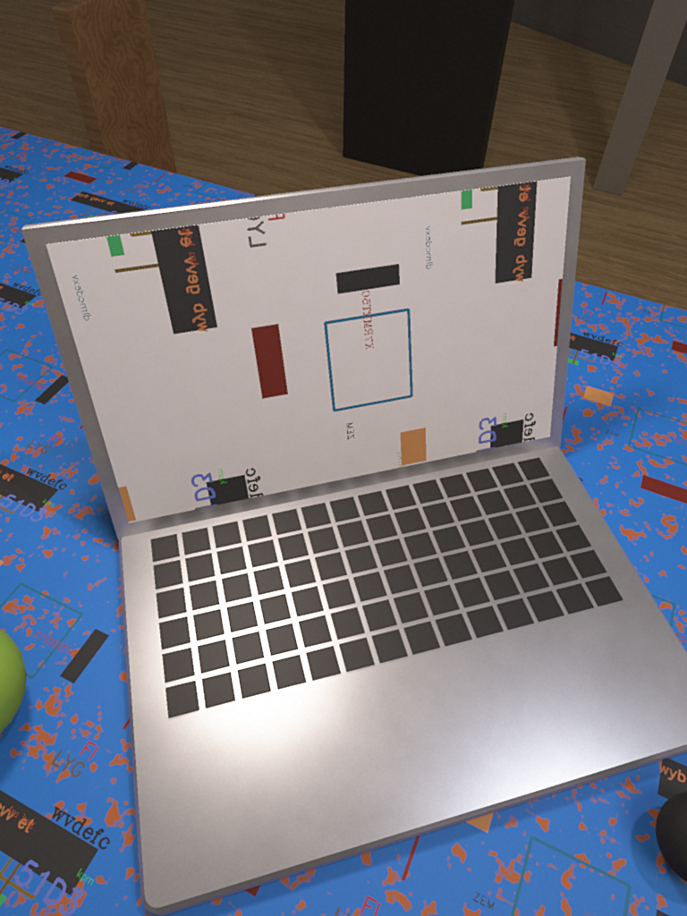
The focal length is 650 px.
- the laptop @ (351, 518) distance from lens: 0.42 m
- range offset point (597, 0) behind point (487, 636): 2.20 m
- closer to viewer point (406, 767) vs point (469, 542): point (406, 767)
